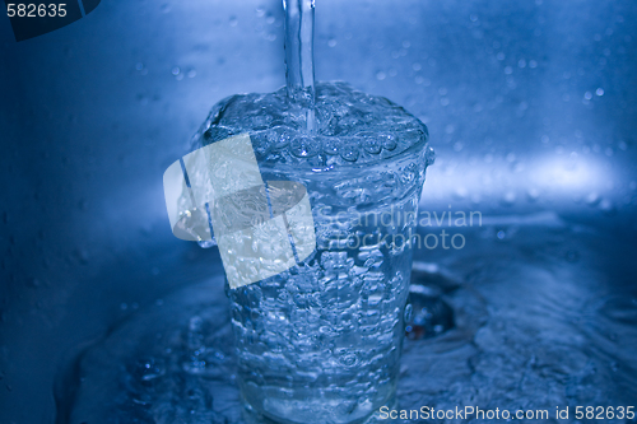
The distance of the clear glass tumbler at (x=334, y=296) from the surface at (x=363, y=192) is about 3.9 cm.
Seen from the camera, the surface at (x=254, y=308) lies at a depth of 30.9 cm.
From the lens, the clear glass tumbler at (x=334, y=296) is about 29.8 cm away.
